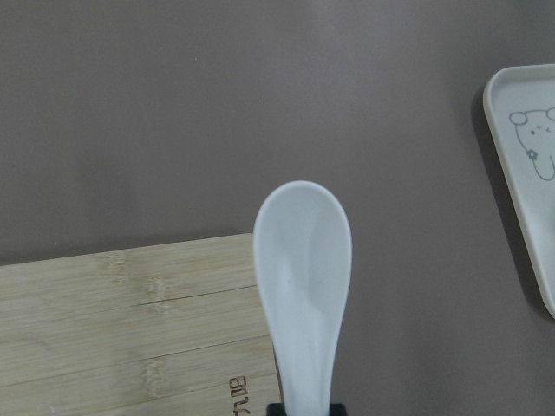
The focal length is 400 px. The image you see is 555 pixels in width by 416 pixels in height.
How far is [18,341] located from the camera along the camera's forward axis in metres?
0.217

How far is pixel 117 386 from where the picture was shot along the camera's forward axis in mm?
223

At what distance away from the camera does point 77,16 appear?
0.914 ft

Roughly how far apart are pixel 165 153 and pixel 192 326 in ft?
0.376

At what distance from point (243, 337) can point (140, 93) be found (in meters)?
0.177

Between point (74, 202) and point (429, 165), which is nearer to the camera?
point (74, 202)

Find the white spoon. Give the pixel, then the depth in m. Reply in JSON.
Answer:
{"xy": [303, 276], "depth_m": 0.162}

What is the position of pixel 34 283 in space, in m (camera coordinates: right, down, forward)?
(-0.136, 0.041, 0.224)

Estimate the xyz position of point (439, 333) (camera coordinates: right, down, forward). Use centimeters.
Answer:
(11.4, 8.7, 28.6)

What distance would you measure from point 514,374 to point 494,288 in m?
0.063

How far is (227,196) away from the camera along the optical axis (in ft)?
0.900

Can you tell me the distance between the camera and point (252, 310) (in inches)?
9.74

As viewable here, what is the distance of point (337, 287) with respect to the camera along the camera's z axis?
0.535 ft

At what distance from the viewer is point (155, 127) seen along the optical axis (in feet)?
0.898

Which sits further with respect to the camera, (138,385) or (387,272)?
(387,272)

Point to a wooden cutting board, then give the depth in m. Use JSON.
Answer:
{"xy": [113, 321], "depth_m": 0.229}

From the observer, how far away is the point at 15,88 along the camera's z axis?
259mm

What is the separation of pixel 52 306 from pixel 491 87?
351 millimetres

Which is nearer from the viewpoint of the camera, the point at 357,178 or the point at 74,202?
the point at 74,202
